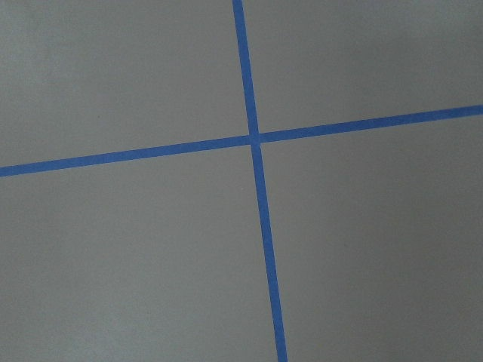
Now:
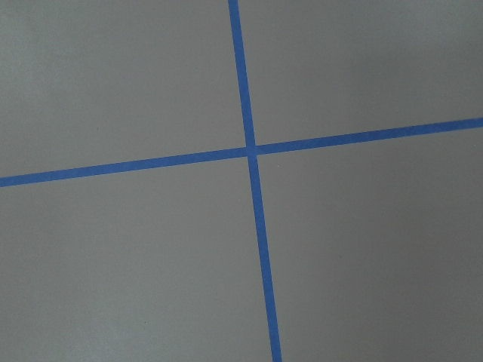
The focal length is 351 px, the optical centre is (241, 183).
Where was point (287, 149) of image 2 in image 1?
[291, 137]
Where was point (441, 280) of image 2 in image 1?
[447, 268]
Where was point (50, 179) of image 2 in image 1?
[50, 168]
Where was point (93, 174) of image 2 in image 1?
[94, 163]
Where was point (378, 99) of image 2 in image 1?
[383, 86]
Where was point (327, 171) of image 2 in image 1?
[331, 159]
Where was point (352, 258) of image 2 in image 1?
[356, 247]
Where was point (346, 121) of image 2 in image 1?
[351, 108]
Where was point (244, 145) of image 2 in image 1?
[247, 133]
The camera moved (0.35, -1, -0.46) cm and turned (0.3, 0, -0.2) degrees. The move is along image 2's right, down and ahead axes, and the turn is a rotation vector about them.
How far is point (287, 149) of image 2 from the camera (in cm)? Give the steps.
Match in image 1: (291, 137)
Lens distortion: small
Without the rotation = (291, 137) rotated by (-0.3, 0, 0.2) degrees = (291, 139)
Parallax in y = 139 − 149 = -10 px
Pixels from centre = 139 − 183 = -44 px
Depth = (focal length × move down − pixels from centre × move ahead) / parallax = (351 × (-1) − (-44) × (-0.46)) / (-10) = (-351 − 20.24) / (-10) = -371.24 / (-10) = 37.1 cm
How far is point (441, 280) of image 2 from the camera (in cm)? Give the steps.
Match in image 1: (447, 268)
Lens distortion: small
Without the rotation = (447, 268) rotated by (-0.3, 0, 0.2) degrees = (447, 271)
Parallax in y = 271 − 280 = -9 px, too small to triangulate
Estimated depth ≈ 36.3 cm
